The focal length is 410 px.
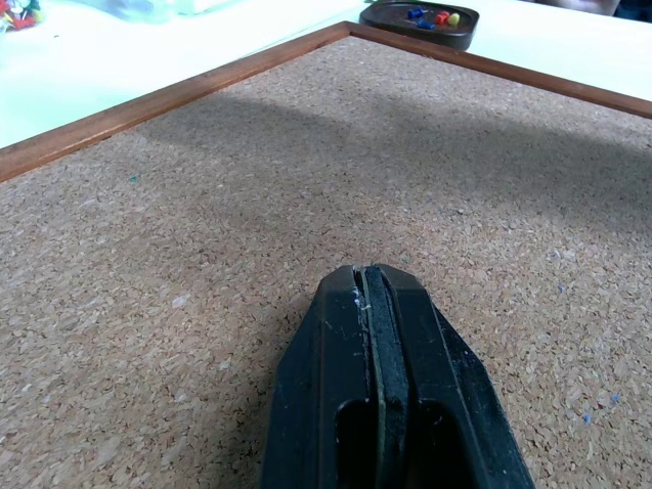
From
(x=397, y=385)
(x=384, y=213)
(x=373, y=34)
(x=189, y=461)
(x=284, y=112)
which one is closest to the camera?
(x=397, y=385)

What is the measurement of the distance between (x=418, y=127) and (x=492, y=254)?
3.29 inches

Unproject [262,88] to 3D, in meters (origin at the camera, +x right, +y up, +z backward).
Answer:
(-0.033, 0.082, -0.212)

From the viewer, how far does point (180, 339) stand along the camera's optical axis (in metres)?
0.102

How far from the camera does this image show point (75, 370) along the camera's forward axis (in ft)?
0.311

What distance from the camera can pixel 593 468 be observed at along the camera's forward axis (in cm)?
8.4

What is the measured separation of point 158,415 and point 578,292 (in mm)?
120

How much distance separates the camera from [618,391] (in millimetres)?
97

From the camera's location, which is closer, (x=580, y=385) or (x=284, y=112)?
(x=580, y=385)

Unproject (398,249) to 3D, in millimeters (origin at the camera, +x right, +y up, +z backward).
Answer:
(23, -1, -129)

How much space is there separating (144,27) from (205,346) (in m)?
0.313

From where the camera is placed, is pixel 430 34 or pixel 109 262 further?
pixel 430 34

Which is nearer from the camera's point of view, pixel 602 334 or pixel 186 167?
pixel 602 334

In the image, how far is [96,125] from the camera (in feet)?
0.568

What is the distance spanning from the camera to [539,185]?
159 millimetres

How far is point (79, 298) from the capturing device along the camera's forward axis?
0.110m

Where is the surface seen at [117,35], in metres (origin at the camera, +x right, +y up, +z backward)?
(-0.156, 0.157, -0.298)

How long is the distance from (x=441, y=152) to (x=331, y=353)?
0.132 meters

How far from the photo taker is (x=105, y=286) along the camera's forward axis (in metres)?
0.113

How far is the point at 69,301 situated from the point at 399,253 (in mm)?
96

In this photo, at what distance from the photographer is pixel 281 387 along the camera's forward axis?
0.210 ft

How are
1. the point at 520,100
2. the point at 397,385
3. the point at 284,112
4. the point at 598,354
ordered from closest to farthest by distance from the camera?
1. the point at 397,385
2. the point at 598,354
3. the point at 284,112
4. the point at 520,100

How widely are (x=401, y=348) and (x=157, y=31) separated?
33.7 centimetres
